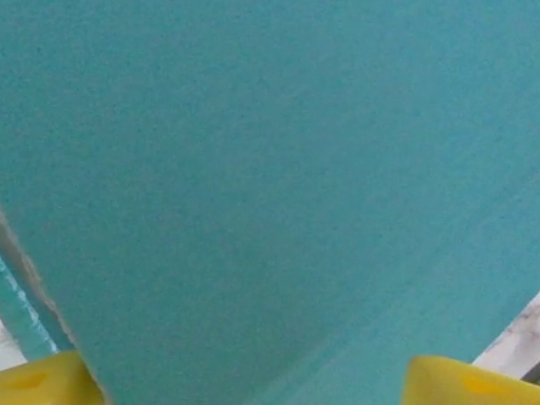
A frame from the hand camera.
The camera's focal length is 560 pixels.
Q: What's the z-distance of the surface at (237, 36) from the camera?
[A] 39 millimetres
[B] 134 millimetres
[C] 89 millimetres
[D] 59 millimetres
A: C
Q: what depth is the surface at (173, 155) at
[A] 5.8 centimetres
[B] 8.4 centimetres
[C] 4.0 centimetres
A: B
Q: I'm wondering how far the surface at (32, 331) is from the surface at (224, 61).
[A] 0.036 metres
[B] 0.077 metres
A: B
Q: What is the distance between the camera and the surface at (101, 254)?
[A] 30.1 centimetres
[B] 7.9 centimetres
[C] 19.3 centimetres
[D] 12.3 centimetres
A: B
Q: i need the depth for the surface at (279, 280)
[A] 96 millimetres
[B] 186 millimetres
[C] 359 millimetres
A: A
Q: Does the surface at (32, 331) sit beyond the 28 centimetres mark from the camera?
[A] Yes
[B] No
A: B
